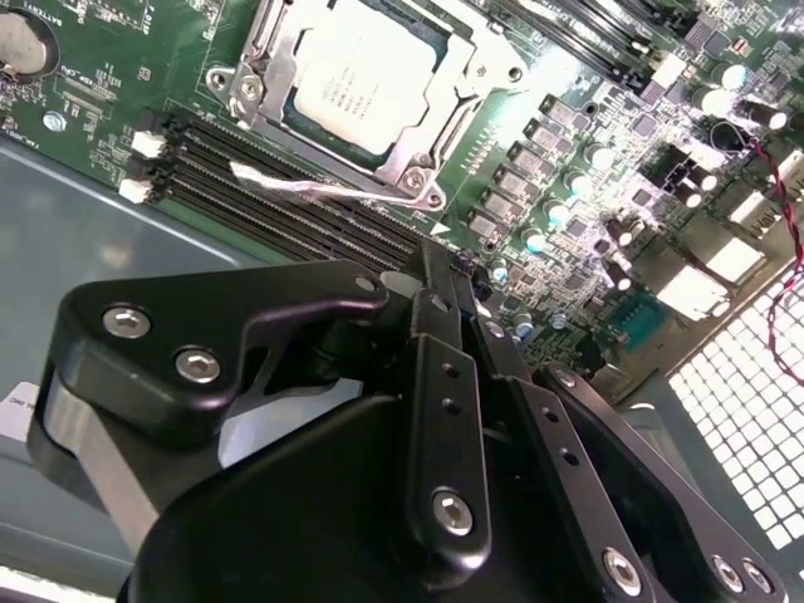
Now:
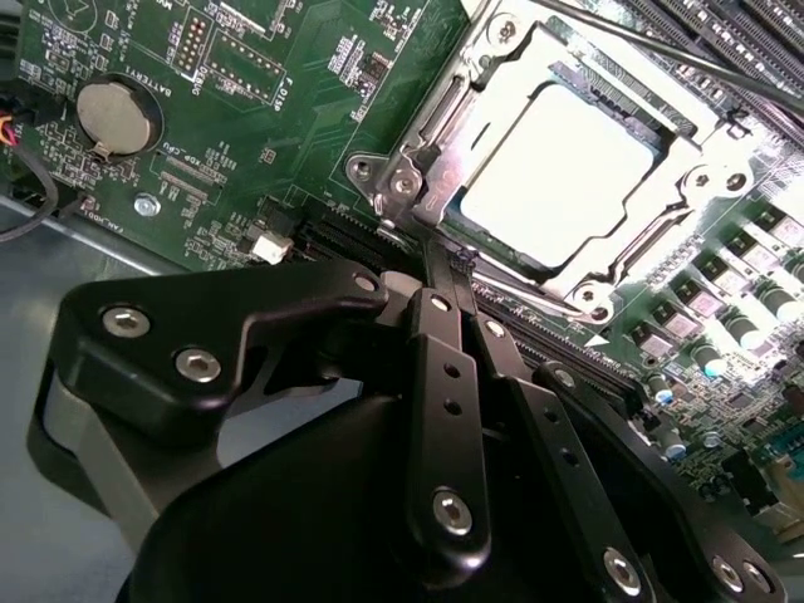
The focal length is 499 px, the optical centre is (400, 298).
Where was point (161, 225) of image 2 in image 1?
[68, 140]
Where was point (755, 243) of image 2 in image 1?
[540, 126]
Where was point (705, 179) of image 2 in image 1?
[483, 70]
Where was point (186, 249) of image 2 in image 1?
[91, 160]
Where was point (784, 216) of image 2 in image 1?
[555, 100]
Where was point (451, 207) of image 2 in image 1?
[288, 106]
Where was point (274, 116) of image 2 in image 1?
[144, 38]
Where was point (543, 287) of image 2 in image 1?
[377, 175]
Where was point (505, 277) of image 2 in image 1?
[345, 168]
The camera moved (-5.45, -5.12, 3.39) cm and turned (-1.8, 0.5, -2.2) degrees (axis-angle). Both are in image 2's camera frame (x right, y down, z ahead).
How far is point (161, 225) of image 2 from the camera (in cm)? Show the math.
In image 1: (68, 140)
Lens distortion: small
With the camera's turn undone = (68, 140) rotated by (1.8, -0.5, 2.2) degrees = (65, 109)
Disparity in y = 109 - 225 = -116 px
Pixels from centre = 109 - 298 = -189 px
Depth = (focal length · move down - pixels from centre · move ahead) / disparity = (499 · (-5.12) - (-189) · 3.39) / (-116) = (-2554.88 - (-640.71)) / (-116) = -1914.17 / (-116) = 16.5 cm
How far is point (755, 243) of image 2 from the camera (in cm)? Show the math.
In image 1: (540, 126)
Lens distortion: small
With the camera's turn undone = (540, 126) rotated by (1.8, -0.5, 2.2) degrees = (544, 114)
Disparity in x = 544 - 755 = -211 px
Pixels from centre = 544 - 400 = 144 px
Depth = (focal length · move right - pixels from centre · move ahead) / disparity = (499 · (-5.45) - 144 · 3.39) / (-211) = (-2719.55 - 488.16) / (-211) = -3207.71 / (-211) = 15.2 cm
